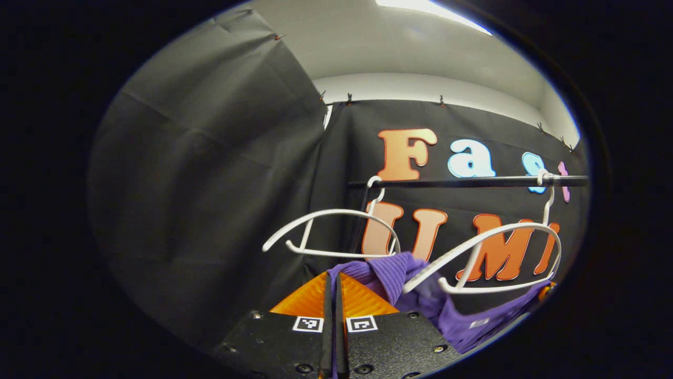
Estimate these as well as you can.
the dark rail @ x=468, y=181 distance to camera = 20.4 centimetres
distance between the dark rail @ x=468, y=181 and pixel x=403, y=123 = 63.0 centimetres
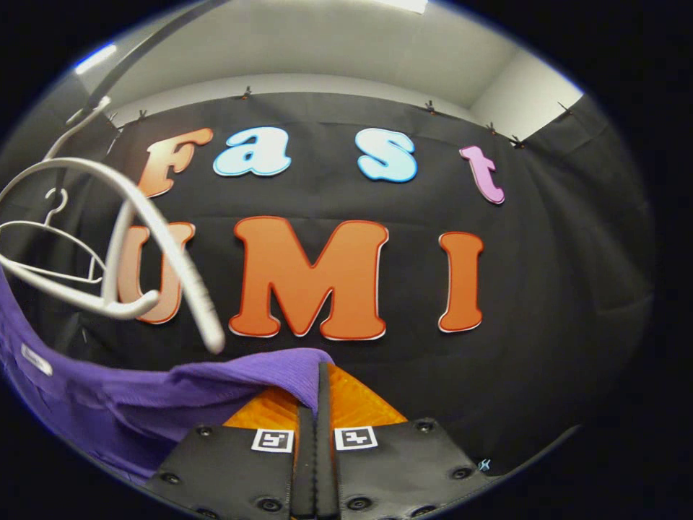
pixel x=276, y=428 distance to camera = 6.7 centimetres
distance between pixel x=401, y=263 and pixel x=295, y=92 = 89.1 centimetres
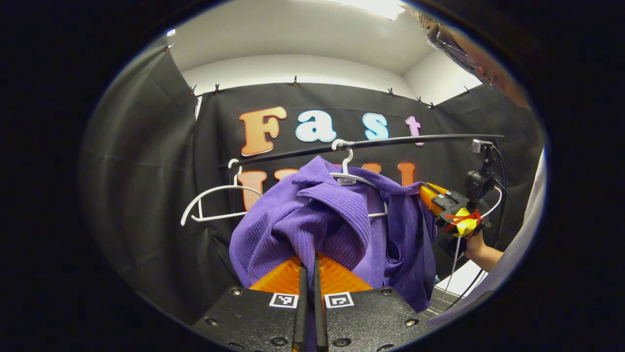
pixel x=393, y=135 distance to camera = 88.9 centimetres
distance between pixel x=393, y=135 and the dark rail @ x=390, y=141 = 71.3 centimetres
